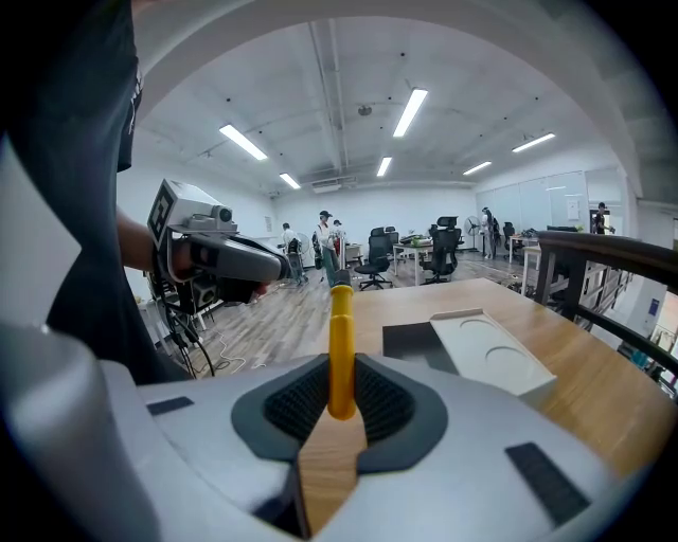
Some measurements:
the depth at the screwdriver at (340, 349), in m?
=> 0.11
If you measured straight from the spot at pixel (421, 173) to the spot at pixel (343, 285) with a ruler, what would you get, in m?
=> 6.39
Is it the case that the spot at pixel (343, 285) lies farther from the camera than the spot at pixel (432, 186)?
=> no
